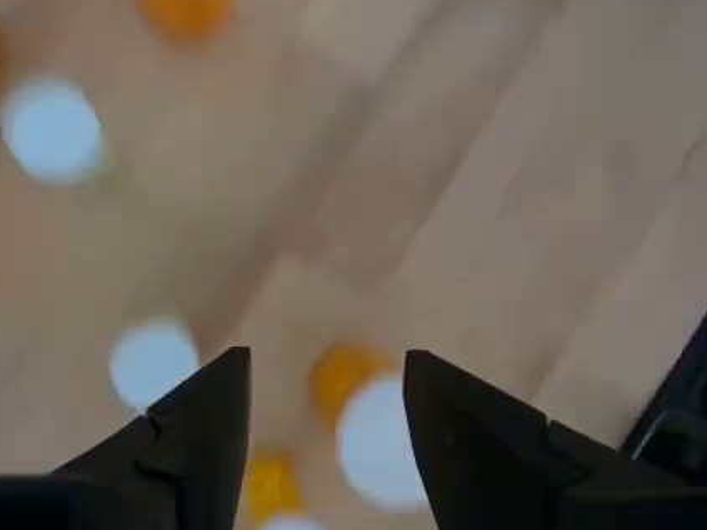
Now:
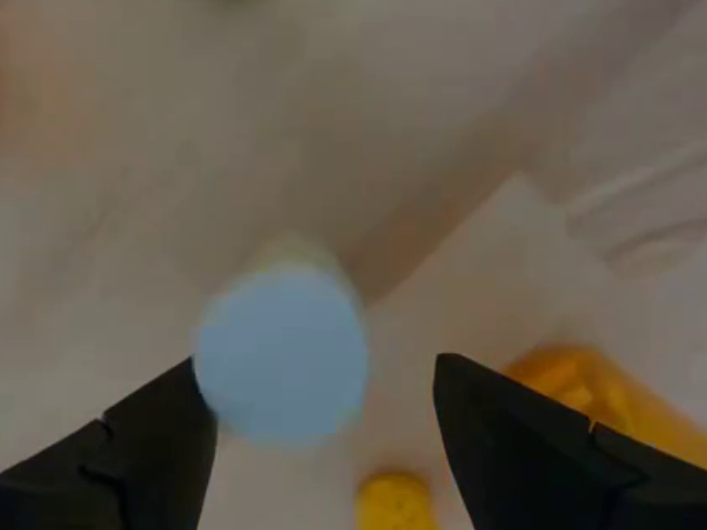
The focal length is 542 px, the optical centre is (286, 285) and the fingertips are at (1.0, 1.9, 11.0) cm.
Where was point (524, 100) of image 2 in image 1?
[284, 204]
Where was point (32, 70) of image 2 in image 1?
out of view
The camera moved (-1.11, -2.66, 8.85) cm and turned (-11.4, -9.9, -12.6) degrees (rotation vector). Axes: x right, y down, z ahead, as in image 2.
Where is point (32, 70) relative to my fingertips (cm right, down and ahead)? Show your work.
Same point in image 1: out of view, so can't triangulate
Estimated depth: about 12.6 cm
Right of the camera = (x - centre x) * depth / focal length = (32 - 286) * 12.6 / 542 = -5.9 cm
Down from the camera = (y - centre y) * depth / focal length = (70 - 285) * 12.6 / 542 = -5.0 cm
Offset = (right, down, depth) - fingertips = (-5.9, -5.0, 12.6) - (1.0, 1.9, 11.0) = (-6.9, -6.9, 1.6) cm
Between the fingers? no
